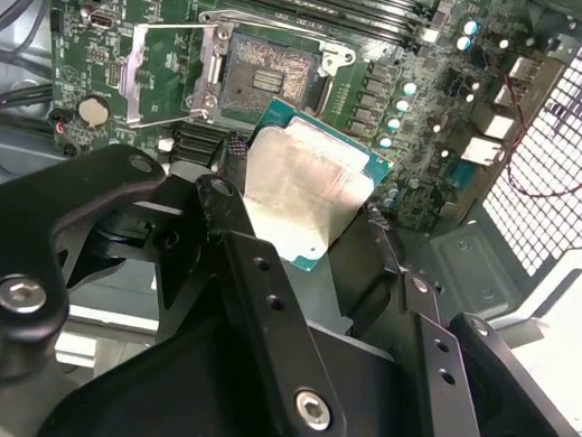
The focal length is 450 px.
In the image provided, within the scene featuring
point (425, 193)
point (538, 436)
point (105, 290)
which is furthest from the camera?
point (425, 193)

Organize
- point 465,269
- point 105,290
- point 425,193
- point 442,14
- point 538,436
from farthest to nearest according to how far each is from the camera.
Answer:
1. point 425,193
2. point 465,269
3. point 442,14
4. point 105,290
5. point 538,436

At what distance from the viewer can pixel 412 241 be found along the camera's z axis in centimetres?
35.6

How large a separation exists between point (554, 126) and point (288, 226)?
7.79 inches

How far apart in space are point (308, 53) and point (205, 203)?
0.212m

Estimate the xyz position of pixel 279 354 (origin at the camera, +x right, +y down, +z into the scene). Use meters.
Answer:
(-0.002, 0.021, 0.068)

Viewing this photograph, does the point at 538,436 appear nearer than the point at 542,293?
Yes

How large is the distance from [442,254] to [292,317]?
25.3 cm

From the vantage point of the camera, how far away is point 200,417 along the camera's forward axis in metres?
0.062

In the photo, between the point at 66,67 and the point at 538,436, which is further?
the point at 66,67

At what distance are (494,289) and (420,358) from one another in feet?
0.655

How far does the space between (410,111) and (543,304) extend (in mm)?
149

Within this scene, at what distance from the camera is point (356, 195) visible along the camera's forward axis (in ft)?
0.477

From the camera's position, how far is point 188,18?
0.898 feet

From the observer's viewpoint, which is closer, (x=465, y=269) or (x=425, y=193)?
(x=465, y=269)

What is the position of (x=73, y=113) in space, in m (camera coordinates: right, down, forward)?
(-0.155, -0.074, 0.306)

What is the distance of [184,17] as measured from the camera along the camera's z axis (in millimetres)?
273

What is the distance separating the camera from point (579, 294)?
23.3 centimetres

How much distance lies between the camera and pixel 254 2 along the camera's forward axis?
0.879ft

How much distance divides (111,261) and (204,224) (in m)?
0.027

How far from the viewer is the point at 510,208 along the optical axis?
0.934 feet

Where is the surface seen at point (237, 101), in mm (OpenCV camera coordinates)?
(-36, -80, 301)

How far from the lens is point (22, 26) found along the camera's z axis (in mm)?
285
